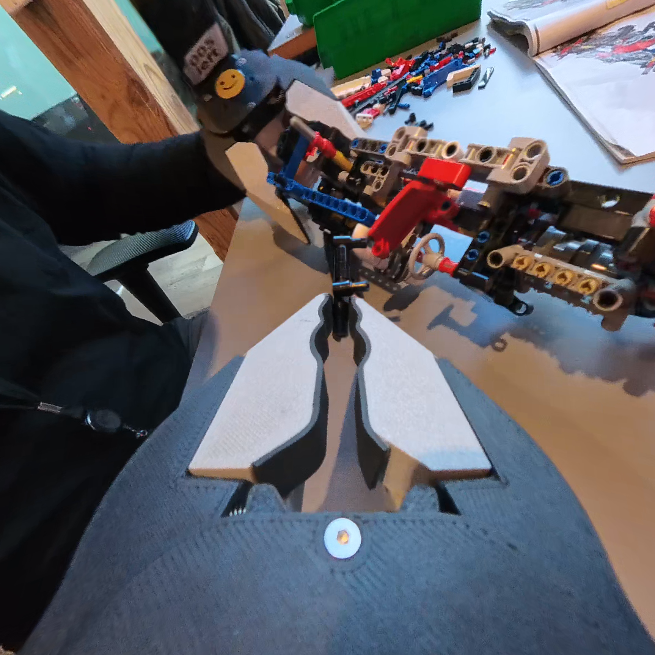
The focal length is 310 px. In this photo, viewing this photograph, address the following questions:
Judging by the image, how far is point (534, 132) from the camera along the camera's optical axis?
0.271 metres

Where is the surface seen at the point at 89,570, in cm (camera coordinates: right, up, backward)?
(-3.8, -3.9, -5.1)

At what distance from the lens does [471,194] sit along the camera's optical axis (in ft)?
0.469

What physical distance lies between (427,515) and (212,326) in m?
0.275

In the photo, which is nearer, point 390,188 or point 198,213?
point 390,188

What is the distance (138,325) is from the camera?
38.7 centimetres

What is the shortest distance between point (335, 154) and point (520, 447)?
0.184 m

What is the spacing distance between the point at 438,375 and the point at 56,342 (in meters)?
0.341

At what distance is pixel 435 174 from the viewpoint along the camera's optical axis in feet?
0.453

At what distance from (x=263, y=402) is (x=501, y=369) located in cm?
13.8

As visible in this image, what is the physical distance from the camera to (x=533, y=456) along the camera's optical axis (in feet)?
0.213

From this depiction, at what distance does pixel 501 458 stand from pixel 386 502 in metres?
0.100

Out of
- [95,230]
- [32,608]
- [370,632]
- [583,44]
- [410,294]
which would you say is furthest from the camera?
[95,230]

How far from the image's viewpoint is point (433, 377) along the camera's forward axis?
0.087 m

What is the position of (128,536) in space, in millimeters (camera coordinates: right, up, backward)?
(-35, -36, -55)

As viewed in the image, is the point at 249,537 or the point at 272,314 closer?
the point at 249,537

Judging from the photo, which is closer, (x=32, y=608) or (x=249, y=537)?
(x=249, y=537)

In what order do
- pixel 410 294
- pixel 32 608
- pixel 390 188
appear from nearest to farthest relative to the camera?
pixel 390 188, pixel 410 294, pixel 32 608

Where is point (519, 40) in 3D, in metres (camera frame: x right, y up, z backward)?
(0.258, 0.386, -0.400)

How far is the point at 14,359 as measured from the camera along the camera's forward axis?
0.256 m

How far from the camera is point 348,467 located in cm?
16.5

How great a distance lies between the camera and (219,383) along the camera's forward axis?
0.087m

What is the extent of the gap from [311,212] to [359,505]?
0.183m
